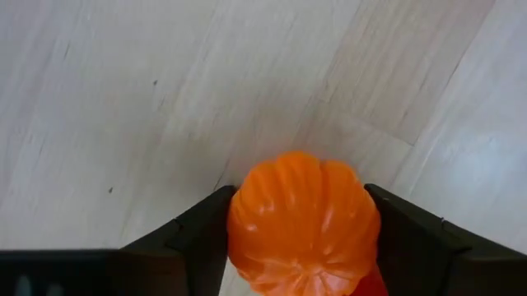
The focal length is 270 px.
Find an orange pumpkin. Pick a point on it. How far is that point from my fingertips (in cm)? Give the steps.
Where the fingertips would meet: at (290, 197), depth ≈ 11.0 cm
Orange pumpkin: at (305, 222), depth ≈ 7.2 cm
Forward = object depth − fingertip depth = 7.2 − 11.0 = -3.8 cm
Right of the fingertips ≈ 0.0 cm
Down from the fingertips ≈ 0.0 cm
Total distance = √(forward² + right² + down²) = √((-3.8)² + 0.0² + 0.0²) = 3.8 cm
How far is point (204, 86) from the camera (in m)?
0.089
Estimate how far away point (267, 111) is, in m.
0.091
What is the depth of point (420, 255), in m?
0.061
